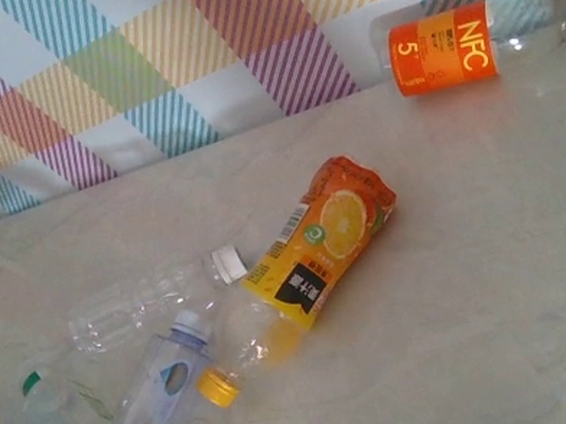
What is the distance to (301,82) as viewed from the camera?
0.57 meters

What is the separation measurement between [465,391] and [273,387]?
14.6cm

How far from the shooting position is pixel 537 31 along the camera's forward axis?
472 mm

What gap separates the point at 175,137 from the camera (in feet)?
2.20

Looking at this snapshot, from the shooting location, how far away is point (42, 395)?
49.8cm

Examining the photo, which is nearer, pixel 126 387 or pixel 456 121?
pixel 456 121

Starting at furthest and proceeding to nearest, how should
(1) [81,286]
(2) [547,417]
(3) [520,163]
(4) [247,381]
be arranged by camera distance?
1. (1) [81,286]
2. (4) [247,381]
3. (3) [520,163]
4. (2) [547,417]

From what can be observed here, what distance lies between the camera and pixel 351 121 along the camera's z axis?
1.769 ft

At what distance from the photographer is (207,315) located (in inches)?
19.00

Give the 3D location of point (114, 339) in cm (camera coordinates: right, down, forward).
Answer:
(-14.4, 11.0, 47.7)

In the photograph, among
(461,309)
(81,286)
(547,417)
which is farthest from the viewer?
(81,286)

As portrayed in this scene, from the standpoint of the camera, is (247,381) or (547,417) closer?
(547,417)

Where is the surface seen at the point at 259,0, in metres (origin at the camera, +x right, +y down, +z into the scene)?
(-0.021, -0.183, 0.502)

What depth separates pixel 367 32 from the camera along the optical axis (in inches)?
20.18

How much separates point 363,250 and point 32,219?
56.6 cm

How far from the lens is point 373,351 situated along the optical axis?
39.5 cm

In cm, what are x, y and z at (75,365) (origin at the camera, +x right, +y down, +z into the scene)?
(-21.5, 16.0, 57.5)

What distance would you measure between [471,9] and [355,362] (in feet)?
0.91

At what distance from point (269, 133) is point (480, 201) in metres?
0.26

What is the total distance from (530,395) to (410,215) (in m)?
0.16

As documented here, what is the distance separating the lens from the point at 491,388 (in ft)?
1.11

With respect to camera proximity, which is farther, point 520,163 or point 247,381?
point 247,381

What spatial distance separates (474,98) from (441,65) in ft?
0.14
